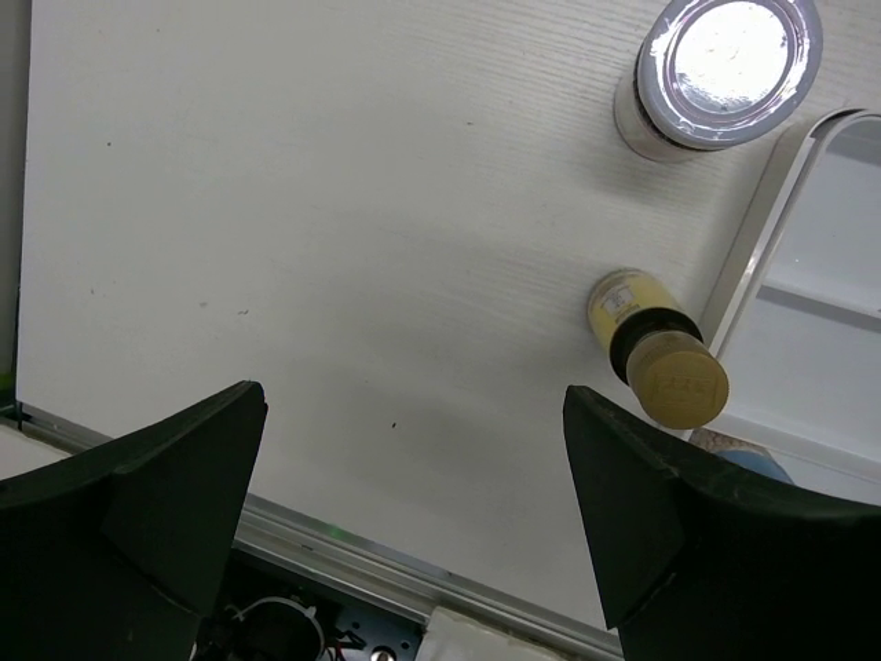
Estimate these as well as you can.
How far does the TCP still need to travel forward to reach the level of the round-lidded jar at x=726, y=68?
I'd say 12.1 centimeters.
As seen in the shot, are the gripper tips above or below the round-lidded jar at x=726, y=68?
In the shot, the gripper tips are below the round-lidded jar at x=726, y=68.
